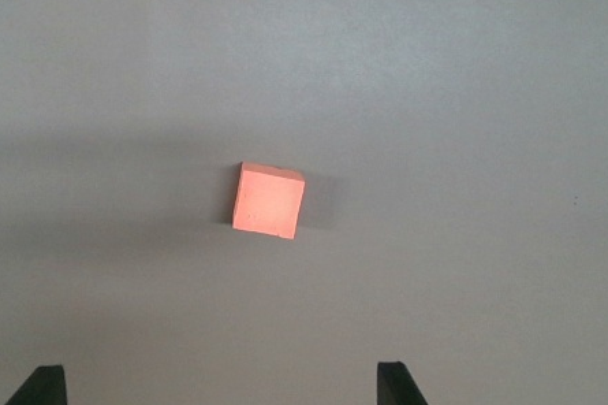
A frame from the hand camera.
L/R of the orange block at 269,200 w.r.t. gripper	right
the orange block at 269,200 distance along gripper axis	36.5 centimeters
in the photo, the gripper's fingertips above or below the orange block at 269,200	below
